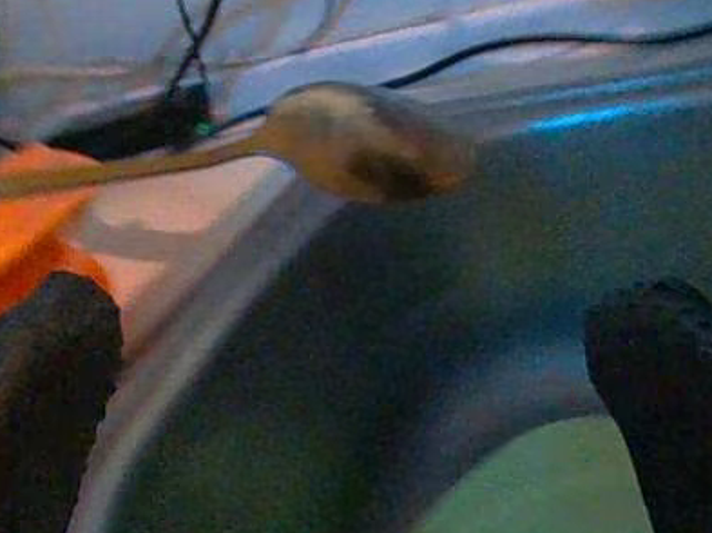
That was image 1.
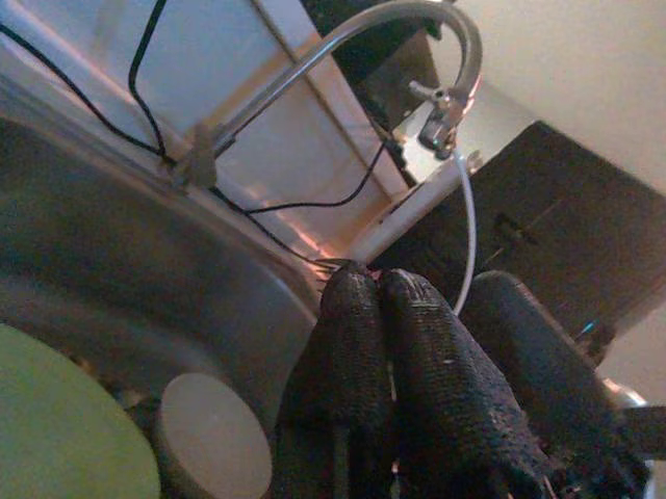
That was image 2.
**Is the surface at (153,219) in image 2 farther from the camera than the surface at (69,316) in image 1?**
Yes

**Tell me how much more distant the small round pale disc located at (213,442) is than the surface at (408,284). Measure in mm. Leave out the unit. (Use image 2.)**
374

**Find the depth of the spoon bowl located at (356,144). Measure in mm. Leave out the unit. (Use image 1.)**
190

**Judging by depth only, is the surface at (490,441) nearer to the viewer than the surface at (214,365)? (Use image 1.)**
No

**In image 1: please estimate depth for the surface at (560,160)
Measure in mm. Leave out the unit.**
397

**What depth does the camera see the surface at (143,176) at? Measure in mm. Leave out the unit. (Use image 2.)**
420

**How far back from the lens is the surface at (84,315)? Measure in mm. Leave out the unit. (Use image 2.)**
446

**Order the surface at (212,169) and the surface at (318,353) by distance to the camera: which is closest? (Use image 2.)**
surface at (318,353)

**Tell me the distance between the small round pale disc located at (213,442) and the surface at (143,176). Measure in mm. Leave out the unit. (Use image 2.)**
293

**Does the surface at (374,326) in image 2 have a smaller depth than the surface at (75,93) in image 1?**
Yes

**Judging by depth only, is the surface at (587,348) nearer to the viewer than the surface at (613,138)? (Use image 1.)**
Yes

